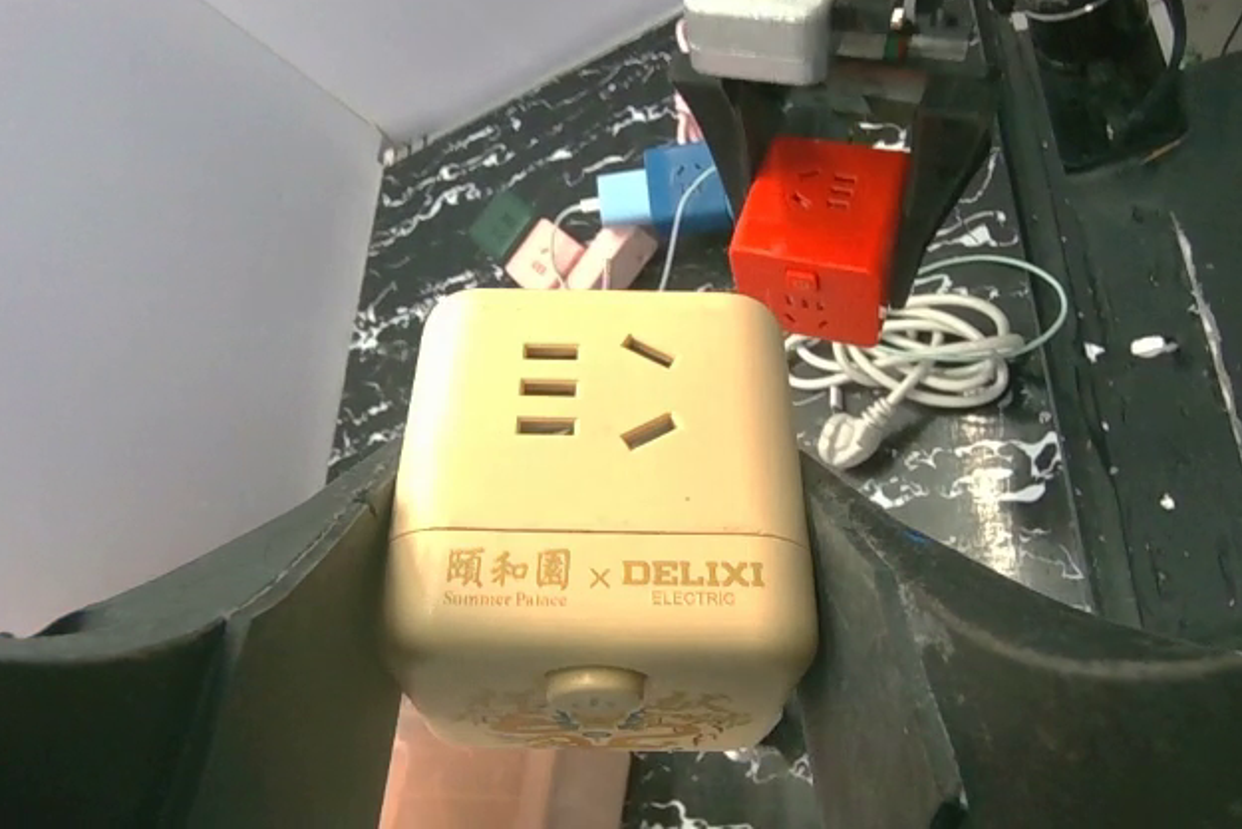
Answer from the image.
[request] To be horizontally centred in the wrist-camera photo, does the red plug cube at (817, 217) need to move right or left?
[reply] left
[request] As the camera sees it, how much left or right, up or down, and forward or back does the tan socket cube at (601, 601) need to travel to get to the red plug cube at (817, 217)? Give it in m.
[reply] right by 0.080 m; up by 0.083 m; forward by 0.229 m
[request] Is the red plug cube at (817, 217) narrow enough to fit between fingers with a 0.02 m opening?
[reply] nope
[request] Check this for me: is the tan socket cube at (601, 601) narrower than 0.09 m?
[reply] yep
